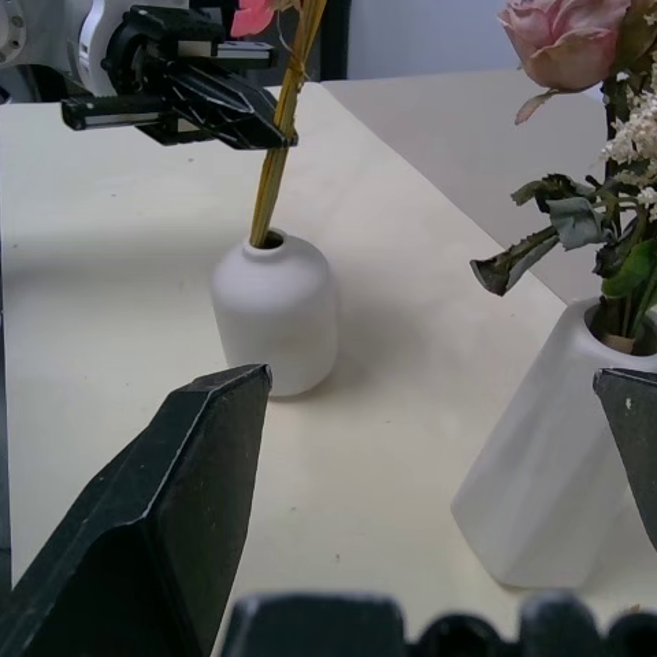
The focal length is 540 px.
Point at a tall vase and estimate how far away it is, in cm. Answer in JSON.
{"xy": [275, 297], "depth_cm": 28.1}
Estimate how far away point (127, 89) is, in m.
0.27
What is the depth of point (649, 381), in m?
0.09
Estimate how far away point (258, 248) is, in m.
0.29
